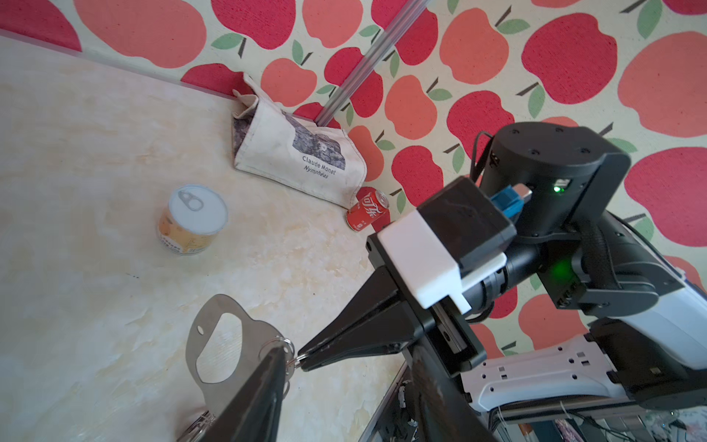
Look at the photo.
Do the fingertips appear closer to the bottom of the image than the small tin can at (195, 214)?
Yes
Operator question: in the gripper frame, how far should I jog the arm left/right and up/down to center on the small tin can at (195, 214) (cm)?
Left 20.1 cm; down 5.9 cm
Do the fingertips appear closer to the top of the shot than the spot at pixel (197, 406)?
Yes
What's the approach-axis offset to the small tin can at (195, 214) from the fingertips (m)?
About 0.240 m
